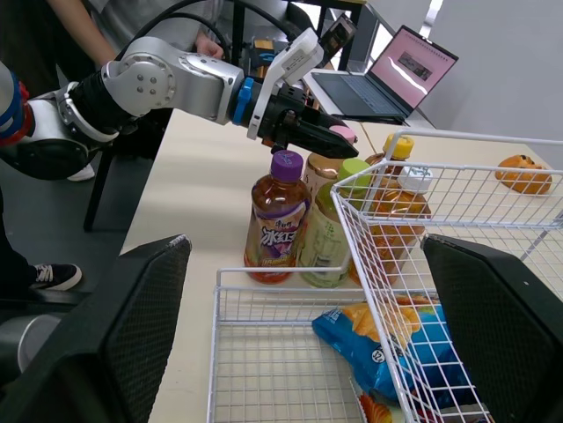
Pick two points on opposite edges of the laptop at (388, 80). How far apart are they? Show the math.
Real span ≈ 37.2 cm
Opposite edges: (338, 106), (446, 51)
Apparent span = sqrt((446 - 338)^2 + (106 - 51)^2) = 121 px
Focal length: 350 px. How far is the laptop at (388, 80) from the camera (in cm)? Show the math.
Distance from the camera = focal length * real span / apparent span = 350 * 37.2 / 121 = 107.6 cm
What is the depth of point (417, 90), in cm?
107.9
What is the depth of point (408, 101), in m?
1.087
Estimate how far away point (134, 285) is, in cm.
6.7
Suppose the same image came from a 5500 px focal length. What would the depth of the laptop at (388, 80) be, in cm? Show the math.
Distance from the camera = focal length * real span / apparent span = 5500 * 37.2 / 121 = 1690.9 cm
